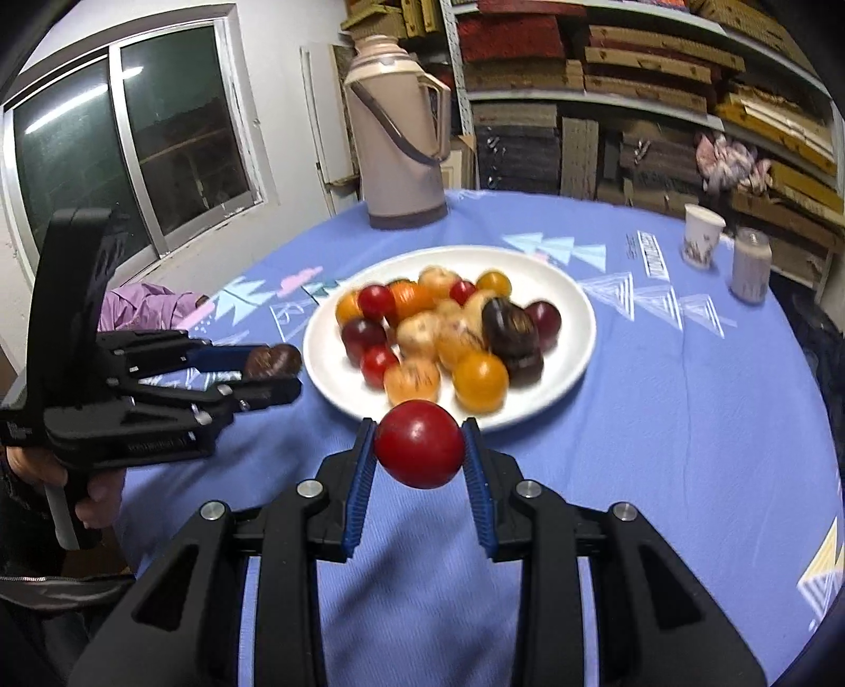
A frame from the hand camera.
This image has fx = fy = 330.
Which horizontal direction does the red tomato @ column 420, row 450 take toward the dark fruit @ column 271, row 361 in this image, right or left?
left
depth check: moving the red tomato @ column 420, row 450 to the dark fruit @ column 271, row 361, does it go closer to the camera or farther from it?
farther
I'm curious, is the red tomato @ column 420, row 450 narrower than 4.4 cm? True or false?
True
